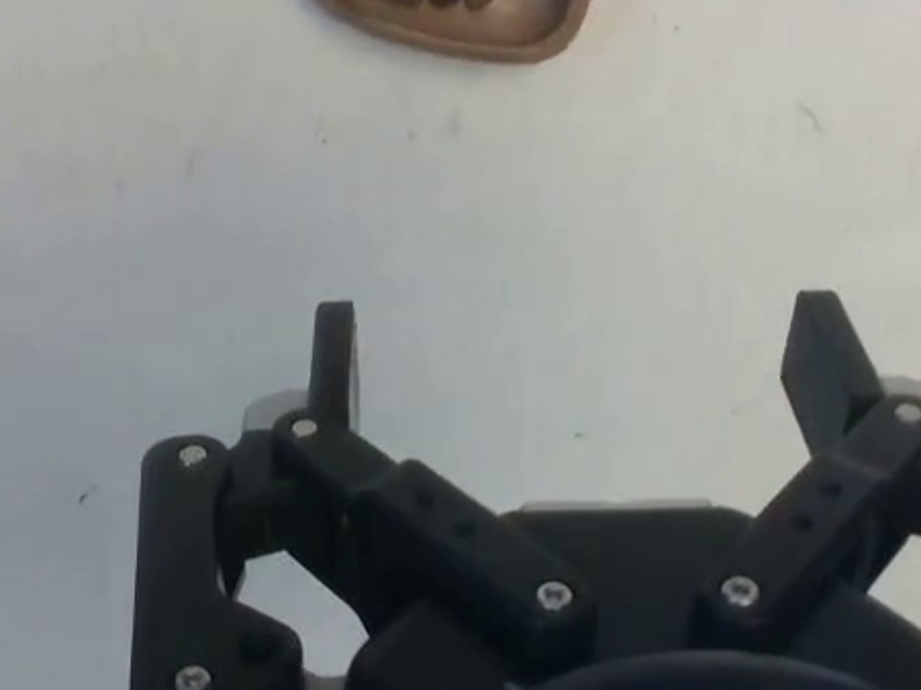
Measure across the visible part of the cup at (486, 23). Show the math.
True size: about 8.0 cm
Endpoints: (350, 23), (580, 23)
Size in the image = 580 - 350 = 230 px
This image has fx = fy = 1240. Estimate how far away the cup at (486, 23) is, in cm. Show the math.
Distance from the camera = focal length * true size / size in the image = 1240 * 8.0 / 230 = 43.1 cm
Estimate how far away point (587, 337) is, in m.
0.528
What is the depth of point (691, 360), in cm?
53.5
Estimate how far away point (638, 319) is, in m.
0.523
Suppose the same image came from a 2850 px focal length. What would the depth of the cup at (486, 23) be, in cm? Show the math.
Distance from the camera = focal length * true size / size in the image = 2850 * 8.0 / 230 = 99.1 cm
